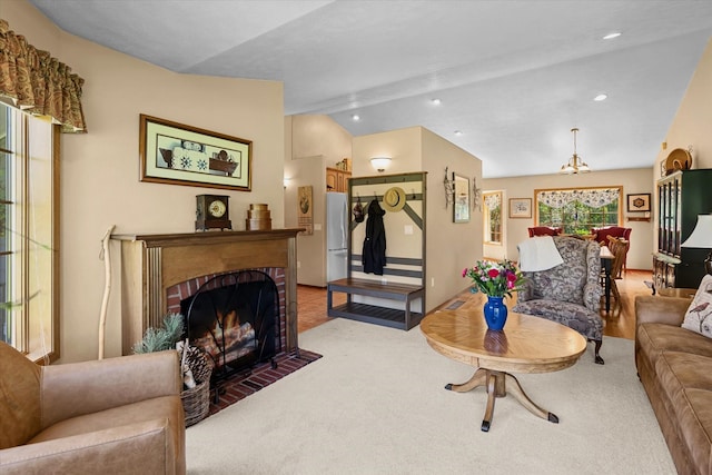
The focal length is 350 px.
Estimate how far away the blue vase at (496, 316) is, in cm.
235.2
